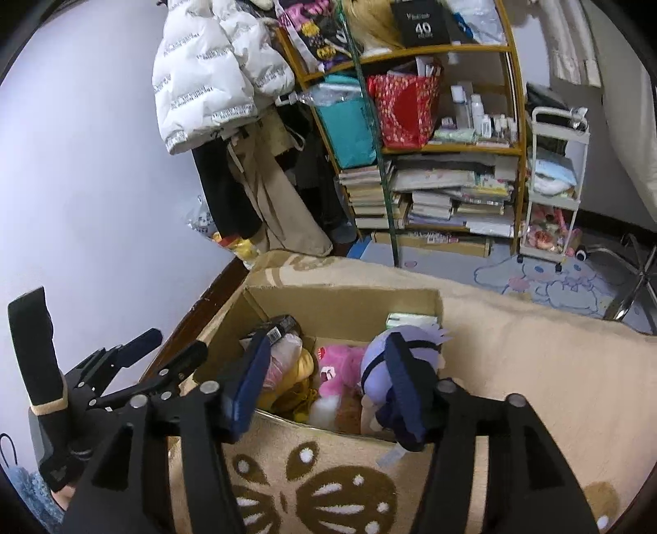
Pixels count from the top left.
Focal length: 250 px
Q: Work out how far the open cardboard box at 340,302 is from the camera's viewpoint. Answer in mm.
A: 279
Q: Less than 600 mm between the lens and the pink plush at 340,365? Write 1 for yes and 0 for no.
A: 1
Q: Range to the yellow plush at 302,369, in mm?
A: 298
